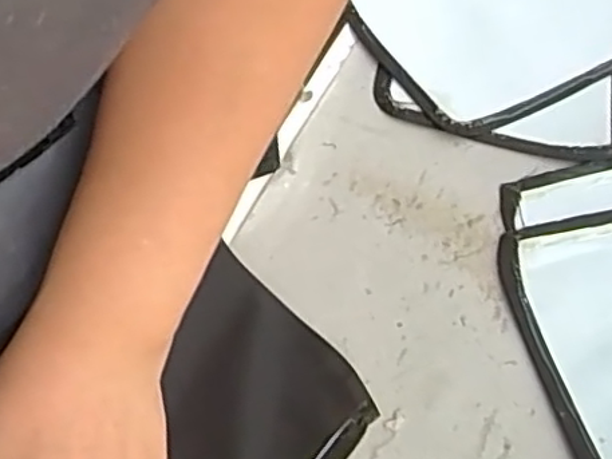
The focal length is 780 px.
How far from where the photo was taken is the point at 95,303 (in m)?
0.273

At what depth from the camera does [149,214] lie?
0.880ft

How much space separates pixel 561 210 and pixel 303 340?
6.47 inches

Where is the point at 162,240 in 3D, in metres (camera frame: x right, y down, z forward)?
(-0.049, 0.004, 0.269)

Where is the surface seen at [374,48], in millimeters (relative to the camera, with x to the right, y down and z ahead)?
(43, -112, 483)

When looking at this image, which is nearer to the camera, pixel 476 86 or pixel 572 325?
pixel 572 325

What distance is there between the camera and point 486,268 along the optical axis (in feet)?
1.336

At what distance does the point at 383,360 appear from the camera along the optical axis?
37.5 cm

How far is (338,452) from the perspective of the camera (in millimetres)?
348

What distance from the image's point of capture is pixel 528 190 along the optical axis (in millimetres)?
435

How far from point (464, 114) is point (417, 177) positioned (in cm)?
5.6

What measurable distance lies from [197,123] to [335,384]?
6.22 inches

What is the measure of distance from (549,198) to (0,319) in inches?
11.39

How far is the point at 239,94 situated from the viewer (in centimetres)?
26.4

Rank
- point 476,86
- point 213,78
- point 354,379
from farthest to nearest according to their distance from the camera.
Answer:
point 476,86, point 354,379, point 213,78

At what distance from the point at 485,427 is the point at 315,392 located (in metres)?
0.081

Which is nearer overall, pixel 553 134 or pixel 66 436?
pixel 66 436

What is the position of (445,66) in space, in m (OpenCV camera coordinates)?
(0.087, -0.102, 0.486)

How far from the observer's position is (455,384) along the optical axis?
372 mm

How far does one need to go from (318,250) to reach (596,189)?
6.53 inches

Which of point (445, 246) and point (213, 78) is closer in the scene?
point (213, 78)

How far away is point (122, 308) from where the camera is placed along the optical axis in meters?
0.272

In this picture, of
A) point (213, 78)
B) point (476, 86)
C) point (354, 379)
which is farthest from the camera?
point (476, 86)
